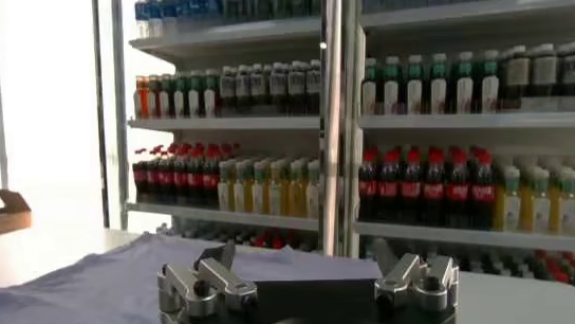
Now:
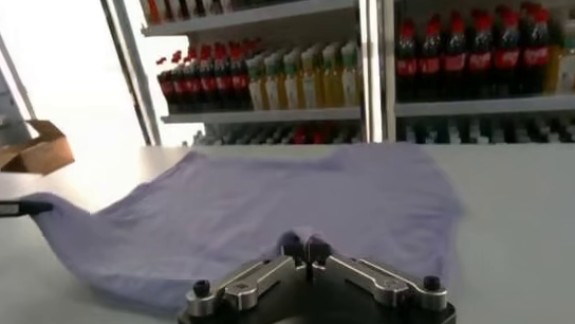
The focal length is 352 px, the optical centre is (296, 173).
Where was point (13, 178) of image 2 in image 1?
out of view
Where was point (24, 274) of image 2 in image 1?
out of view
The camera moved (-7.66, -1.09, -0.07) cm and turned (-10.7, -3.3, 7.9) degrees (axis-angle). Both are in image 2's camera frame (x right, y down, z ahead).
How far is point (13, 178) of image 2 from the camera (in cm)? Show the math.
Same point in image 1: out of view, so can't triangulate
Depth ≈ 85.3 cm
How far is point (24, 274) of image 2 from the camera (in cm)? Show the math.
Same point in image 1: out of view, so can't triangulate
Depth ≈ 48.4 cm
